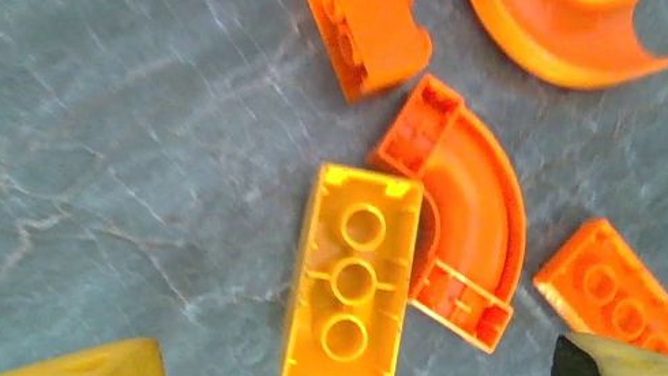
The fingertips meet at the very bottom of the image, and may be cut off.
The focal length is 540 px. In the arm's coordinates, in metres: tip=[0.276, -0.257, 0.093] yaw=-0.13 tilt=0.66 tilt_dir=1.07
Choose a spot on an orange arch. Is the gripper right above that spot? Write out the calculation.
Orange arch: pixel (469, 225)
Spot straight below the gripper: (299, 320)
Gap right in the image ≈ 0.057 m
Gap up in the image ≈ 0.027 m
Image right, in the arm's axes = (cos(yaw), sin(yaw)) = (cos(-0.13), sin(-0.13)) = (0.992, -0.130)
Image up, in the arm's axes = (-sin(yaw), cos(yaw)) = (0.130, 0.992)
Move = gap right × image right + gap up × image up = 0.057 × (0.992, -0.130) + 0.027 × (0.130, 0.992) = (0.060, 0.019) m
New position = tip + move = (0.276, -0.257) + (0.060, 0.019) = (0.336, -0.238) m
Distance to move = √(0.060² + 0.019²) = 0.063 m
Lined up (within 0.02 m)? 0.063 ≥ 0.02, so no
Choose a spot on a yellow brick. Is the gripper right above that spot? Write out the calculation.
Yellow brick: pixel (351, 281)
Spot straight below the gripper: (299, 320)
Gap right in the image ≈ 0.015 m
Gap up in the image ≈ 0.010 m
Image right, in the arm's axes = (cos(yaw), sin(yaw)) = (cos(-0.13), sin(-0.13)) = (0.992, -0.130)
Image up, in the arm's axes = (-sin(yaw), cos(yaw)) = (0.130, 0.992)
Move = gap right × image right + gap up × image up = 0.015 × (0.992, -0.130) + 0.010 × (0.130, 0.992) = (0.016, 0.008) m
New position = tip + move = (0.276, -0.257) + (0.016, 0.008) = (0.292, -0.249) m
Distance to move = √(0.016² + 0.008²) = 0.018 m
Lined up (within 0.02 m)? 0.018 < 0.02, so yes
